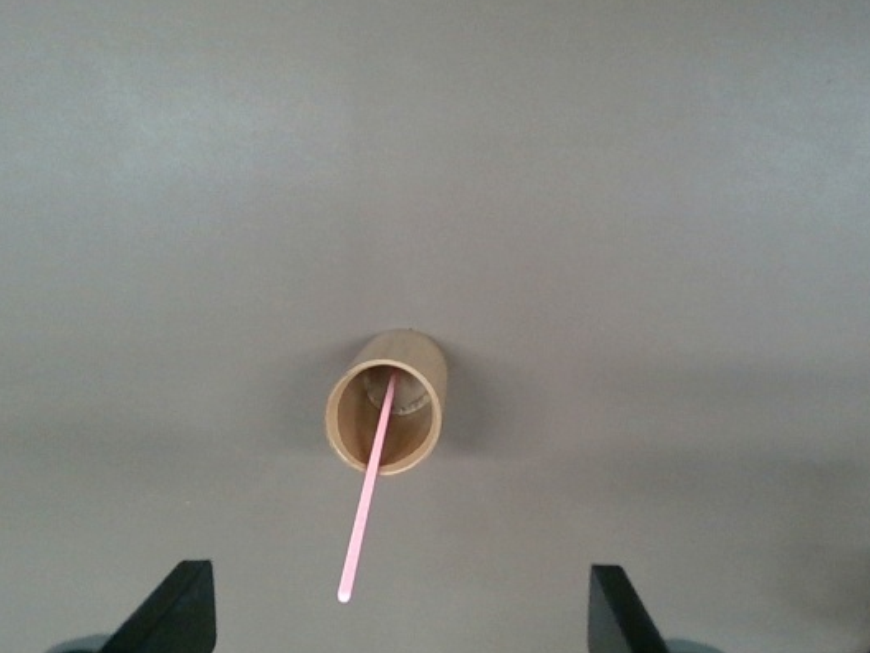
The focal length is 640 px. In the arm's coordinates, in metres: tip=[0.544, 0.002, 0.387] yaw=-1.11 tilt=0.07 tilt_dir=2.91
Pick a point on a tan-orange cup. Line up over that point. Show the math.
Tan-orange cup: pixel (416, 355)
Going straight down, the gripper lands at: (453, 339)
Error right in the picture ≈ -0.025 m
Error up in the picture ≈ 0.002 m
Picture right, in the arm's axes = (cos(yaw), sin(yaw)) = (cos(-1.11), sin(-1.11)) = (0.445, -0.896)
Picture up, in the arm's axes = (-sin(yaw), cos(yaw)) = (0.896, 0.445)
Move = error right × picture right + error up × picture up = -0.025 × (0.445, -0.896) + 0.002 × (0.896, 0.445) = (-0.009, 0.023) m
Target = tip + move = (0.544, 0.002) + (-0.009, 0.023) = (0.535, 0.025) m
Length of the move = √((-0.009)² + 0.023²) = 0.025 m
Already lined up (within 0.02 m)? 0.025 ≥ 0.02, so no
